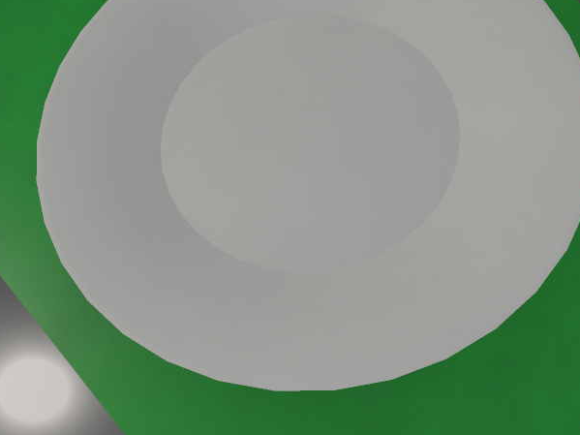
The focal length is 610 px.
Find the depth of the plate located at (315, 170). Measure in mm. 263 millimetres
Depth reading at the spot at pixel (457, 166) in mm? 257 millimetres
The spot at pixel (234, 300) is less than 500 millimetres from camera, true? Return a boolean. true
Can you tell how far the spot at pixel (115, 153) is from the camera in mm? 269 millimetres
